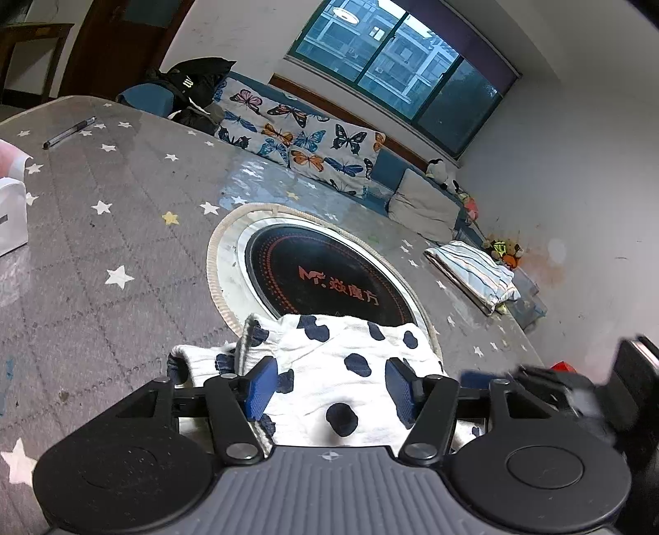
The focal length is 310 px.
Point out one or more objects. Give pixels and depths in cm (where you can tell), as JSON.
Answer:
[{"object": "pen", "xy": [68, 133]}, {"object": "round black cooktop", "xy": [330, 280], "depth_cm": 37.3}, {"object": "butterfly sofa", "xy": [297, 140], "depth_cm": 175.7}, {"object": "white box", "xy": [10, 214]}, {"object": "folded striped garment", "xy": [474, 276], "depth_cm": 63.1}]

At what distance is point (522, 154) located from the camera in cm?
223.8

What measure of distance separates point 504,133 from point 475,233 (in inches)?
48.71

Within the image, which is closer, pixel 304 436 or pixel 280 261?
pixel 304 436

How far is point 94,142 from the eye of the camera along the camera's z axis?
295 mm

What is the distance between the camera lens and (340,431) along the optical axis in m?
0.157

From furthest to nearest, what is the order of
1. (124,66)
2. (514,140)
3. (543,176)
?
(514,140) → (543,176) → (124,66)

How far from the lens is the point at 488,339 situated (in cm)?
51.4

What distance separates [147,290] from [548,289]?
7.565 feet

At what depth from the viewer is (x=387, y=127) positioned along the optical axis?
2.503m

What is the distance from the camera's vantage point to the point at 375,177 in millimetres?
2117

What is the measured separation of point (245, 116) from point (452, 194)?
178.0 cm

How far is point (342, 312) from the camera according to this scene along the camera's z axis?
336mm

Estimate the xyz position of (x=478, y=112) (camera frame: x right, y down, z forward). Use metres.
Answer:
(1.598, -1.931, 2.668)

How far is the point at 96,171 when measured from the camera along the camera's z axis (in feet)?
0.857

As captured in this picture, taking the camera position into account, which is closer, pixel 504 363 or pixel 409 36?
pixel 504 363

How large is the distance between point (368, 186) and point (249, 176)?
5.908ft

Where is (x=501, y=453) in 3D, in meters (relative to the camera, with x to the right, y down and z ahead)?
(0.038, 0.038, 0.054)
